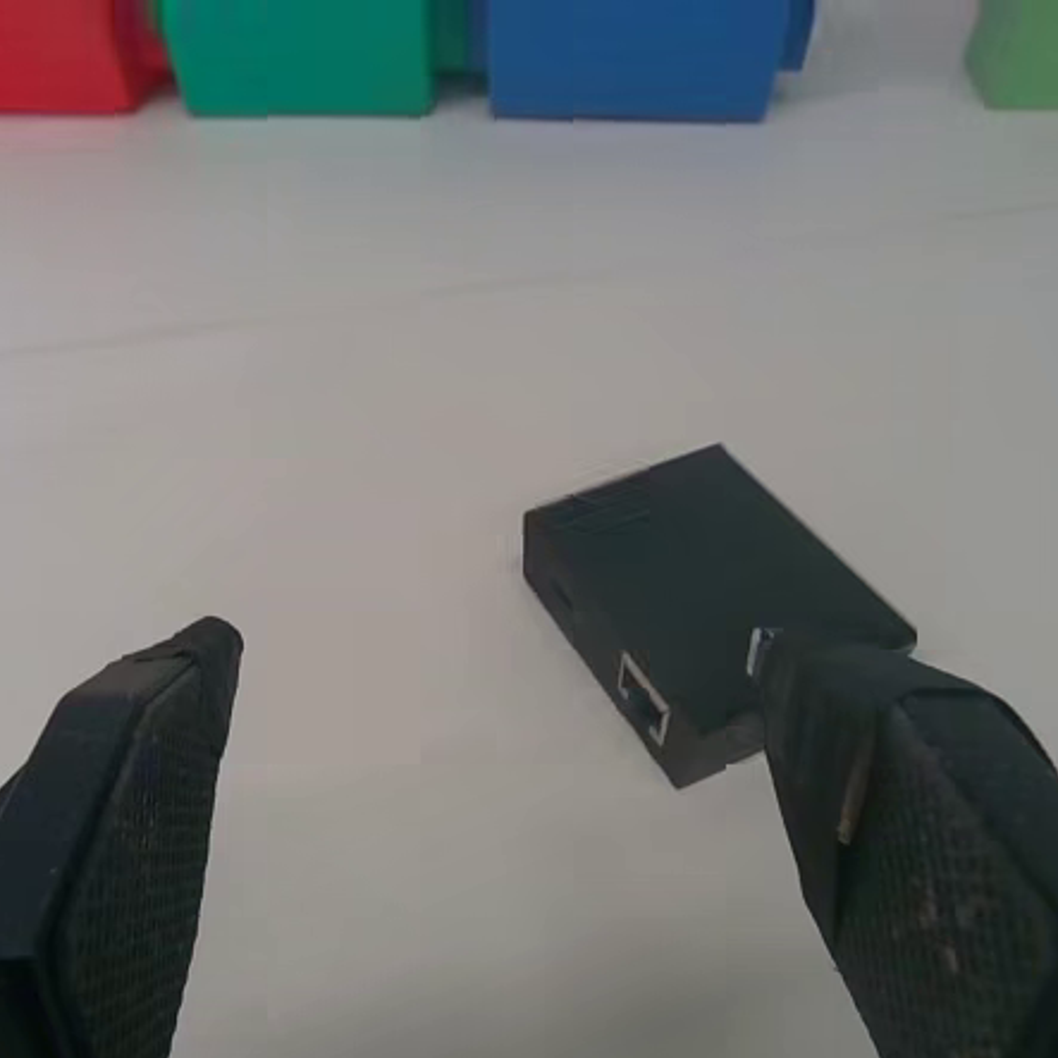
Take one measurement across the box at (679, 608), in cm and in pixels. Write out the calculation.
Physical span ~ 4.9 cm
Edge pixels: (592, 671), (800, 523)
Span in the image = sqrt((800 - 592)**2 + (671 - 523)**2) = 255 px
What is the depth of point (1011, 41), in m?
0.319
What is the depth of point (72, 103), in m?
0.382
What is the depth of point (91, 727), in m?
0.072
